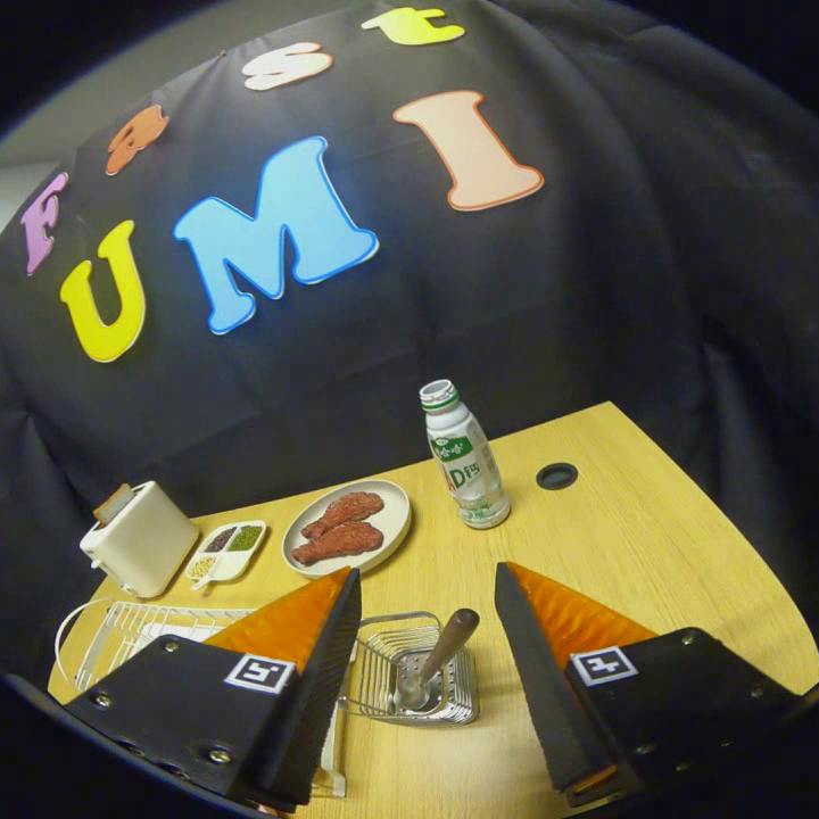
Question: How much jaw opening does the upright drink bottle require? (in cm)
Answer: 5.6 centimeters

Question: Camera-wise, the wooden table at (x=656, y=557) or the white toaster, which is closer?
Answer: the wooden table

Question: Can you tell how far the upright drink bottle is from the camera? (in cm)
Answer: 35.5 centimeters

